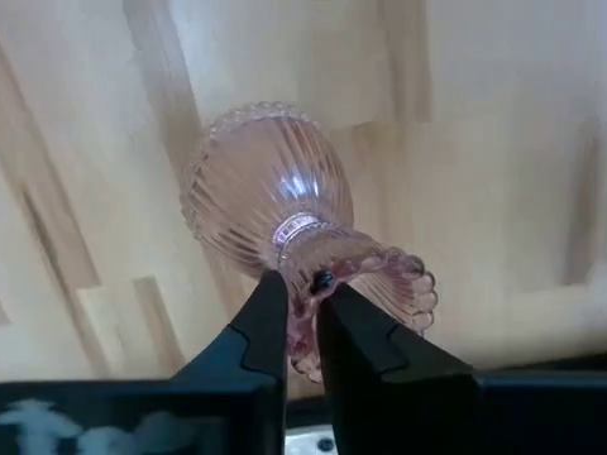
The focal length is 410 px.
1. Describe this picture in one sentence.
A dark gripper holds the scalloped rim of a ribbed, pink-tinted glass piece over a light wooden surface.
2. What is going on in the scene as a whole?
A black two-fingered gripper reaches in from the bottom of the view and pinches the wavy edge of a clear pinkish glass object with a narrow middle and beaded rims. Beneath it is a pale wooden surface made of joined strips in lighter and darker tones. The image is a little blurry, and nothing else is on the visible part of the wood.
3. Range to the surface at (376, 175)? A rough figure will do. Say it as you would aloud.
One hundred ninety-one millimetres
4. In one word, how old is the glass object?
Unknown
